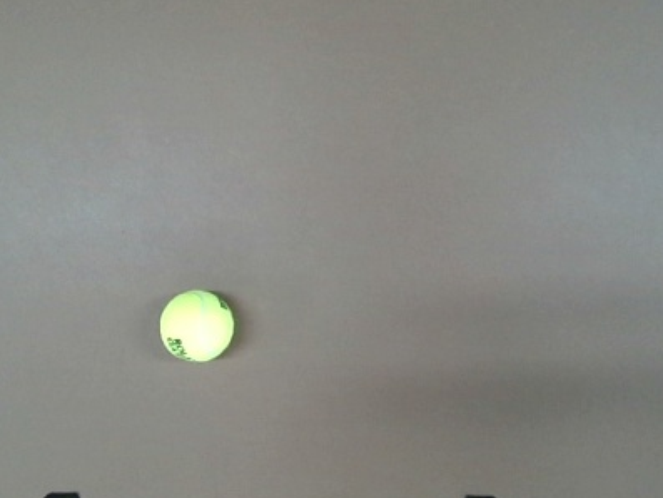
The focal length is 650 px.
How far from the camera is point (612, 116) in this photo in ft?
2.15

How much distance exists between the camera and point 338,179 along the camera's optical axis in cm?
64.4

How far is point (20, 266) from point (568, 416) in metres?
0.57

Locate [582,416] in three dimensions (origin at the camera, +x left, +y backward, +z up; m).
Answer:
(-0.255, -0.655, -0.171)

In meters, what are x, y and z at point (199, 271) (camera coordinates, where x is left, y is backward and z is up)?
(0.131, -0.639, -0.023)

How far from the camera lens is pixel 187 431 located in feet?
2.10

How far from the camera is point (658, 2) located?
655 millimetres

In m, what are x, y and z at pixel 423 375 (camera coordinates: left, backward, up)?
(-0.092, -0.649, -0.127)

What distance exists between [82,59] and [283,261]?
0.909 feet

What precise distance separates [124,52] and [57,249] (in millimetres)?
204

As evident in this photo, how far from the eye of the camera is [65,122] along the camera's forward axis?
63.3 cm

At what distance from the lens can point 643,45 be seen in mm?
655

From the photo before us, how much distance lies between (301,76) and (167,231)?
201mm

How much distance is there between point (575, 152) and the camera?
25.71 inches

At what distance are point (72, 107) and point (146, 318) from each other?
0.716 feet

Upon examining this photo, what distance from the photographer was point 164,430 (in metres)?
0.64

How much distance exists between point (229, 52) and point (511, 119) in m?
0.28

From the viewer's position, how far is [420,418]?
2.130 ft
